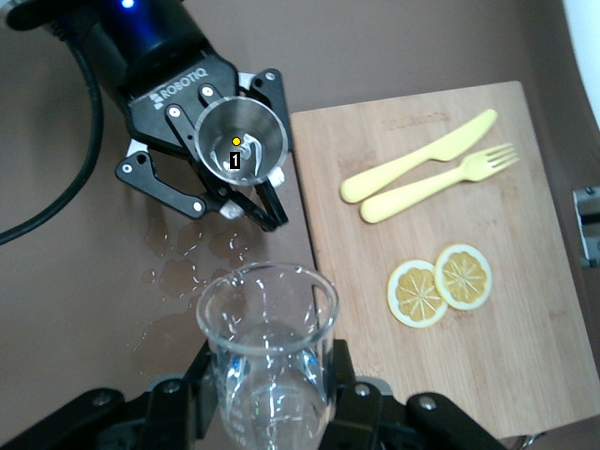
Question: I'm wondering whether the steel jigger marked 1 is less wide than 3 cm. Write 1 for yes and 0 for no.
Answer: 0

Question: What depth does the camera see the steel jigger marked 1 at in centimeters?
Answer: 20.4

